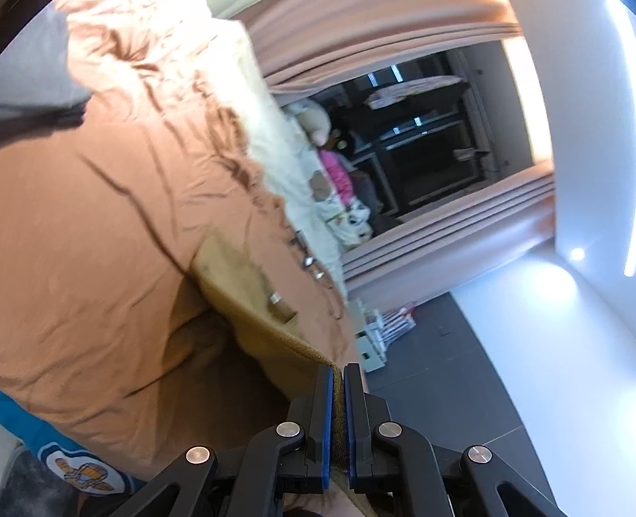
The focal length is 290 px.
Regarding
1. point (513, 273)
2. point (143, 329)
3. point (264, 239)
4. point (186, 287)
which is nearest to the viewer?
point (143, 329)

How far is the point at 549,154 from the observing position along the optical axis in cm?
167.4

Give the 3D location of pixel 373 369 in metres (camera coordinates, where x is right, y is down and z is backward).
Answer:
(0.412, 0.818, -2.022)

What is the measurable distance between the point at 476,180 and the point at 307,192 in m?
2.158

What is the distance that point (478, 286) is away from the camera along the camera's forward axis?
86.53 inches

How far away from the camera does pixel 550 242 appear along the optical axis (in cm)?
213.6

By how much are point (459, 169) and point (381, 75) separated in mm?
1248

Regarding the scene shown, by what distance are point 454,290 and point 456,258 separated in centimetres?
38.5

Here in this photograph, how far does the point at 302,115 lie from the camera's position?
1.619 meters

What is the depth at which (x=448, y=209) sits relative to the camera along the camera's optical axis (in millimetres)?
1857

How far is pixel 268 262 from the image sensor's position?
798mm

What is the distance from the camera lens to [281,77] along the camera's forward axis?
1353 millimetres

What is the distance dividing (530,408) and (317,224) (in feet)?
5.672

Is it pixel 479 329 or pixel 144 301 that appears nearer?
pixel 144 301

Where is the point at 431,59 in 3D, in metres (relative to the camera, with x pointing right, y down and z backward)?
(1.010, -1.931, -2.142)

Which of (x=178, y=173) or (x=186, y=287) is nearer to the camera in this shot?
(x=186, y=287)

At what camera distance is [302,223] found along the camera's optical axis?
4.542 ft

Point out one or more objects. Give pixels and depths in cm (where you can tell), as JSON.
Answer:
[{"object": "cream sheet", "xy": [282, 166], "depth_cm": 118.9}, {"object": "orange-brown bedspread", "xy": [74, 251]}, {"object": "tan garment", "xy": [258, 298]}]
